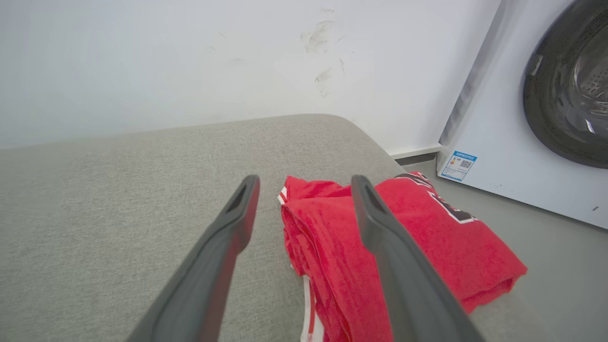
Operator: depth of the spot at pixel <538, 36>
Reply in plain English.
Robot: 54 centimeters.
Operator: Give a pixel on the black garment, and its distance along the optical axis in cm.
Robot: I can't see the black garment here.
